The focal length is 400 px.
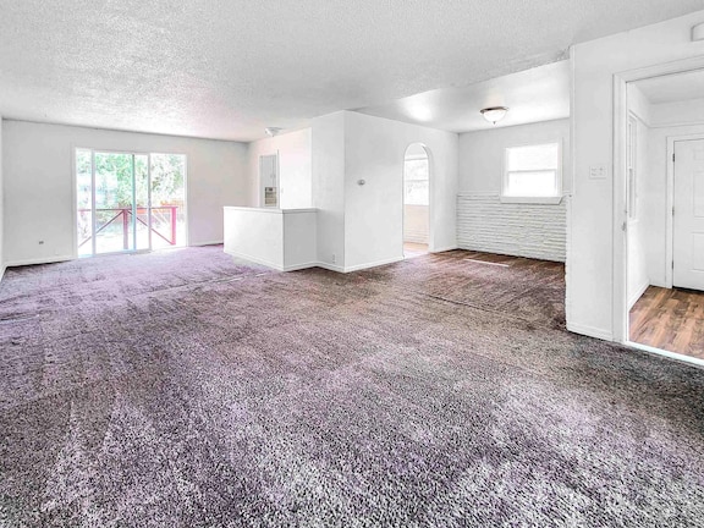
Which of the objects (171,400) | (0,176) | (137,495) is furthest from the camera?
(0,176)

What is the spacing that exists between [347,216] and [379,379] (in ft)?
12.8

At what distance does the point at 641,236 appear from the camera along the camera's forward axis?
4628 mm

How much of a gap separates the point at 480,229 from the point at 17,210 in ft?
27.9

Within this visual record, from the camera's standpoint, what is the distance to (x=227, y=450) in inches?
74.2

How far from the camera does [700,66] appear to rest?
2746 millimetres

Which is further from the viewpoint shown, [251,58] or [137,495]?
[251,58]

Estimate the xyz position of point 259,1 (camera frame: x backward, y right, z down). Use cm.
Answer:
(-268, -62, -175)

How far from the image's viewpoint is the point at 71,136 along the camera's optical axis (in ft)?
23.8

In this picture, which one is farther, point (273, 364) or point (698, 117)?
point (698, 117)

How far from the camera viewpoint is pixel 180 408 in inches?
88.9

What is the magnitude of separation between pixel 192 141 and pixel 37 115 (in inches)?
113

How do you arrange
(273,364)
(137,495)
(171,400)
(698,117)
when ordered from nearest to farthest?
(137,495) < (171,400) < (273,364) < (698,117)

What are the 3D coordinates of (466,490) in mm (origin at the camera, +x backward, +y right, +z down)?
(-1617, 462, 916)

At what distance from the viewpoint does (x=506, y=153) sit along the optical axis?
25.3 ft

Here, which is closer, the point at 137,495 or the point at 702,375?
the point at 137,495

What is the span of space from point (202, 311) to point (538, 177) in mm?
6312

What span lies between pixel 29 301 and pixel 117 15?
343 centimetres

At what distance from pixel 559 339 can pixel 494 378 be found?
1077 millimetres

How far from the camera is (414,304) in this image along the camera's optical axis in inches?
174

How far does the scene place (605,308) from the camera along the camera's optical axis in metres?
3.33

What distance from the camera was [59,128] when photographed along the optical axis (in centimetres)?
711

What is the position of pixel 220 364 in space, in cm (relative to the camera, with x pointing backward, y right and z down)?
(-286, -94, 72)
